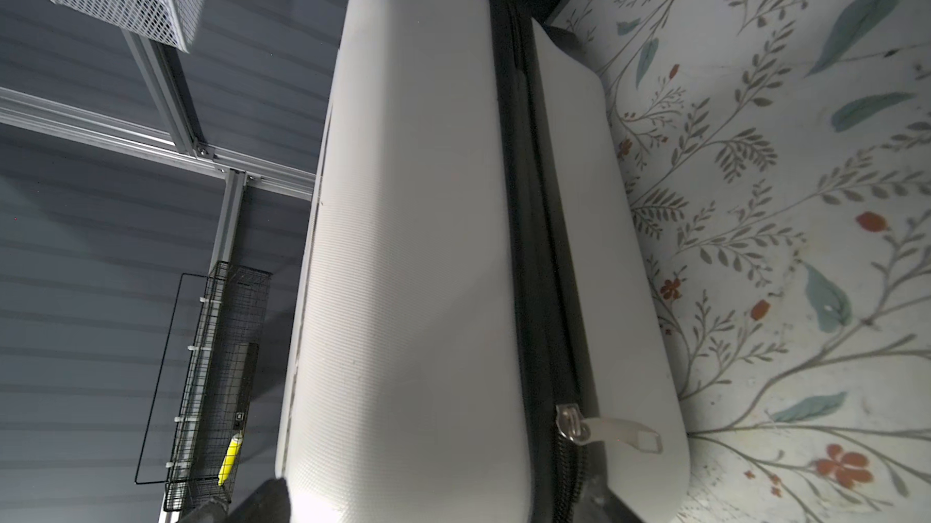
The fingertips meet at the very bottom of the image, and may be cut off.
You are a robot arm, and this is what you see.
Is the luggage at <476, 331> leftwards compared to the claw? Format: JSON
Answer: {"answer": false}
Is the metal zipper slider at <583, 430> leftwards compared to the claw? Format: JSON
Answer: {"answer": false}
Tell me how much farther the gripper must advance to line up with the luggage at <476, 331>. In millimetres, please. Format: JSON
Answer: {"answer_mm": 56}
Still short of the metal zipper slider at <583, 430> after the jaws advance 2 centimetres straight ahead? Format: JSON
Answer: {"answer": true}
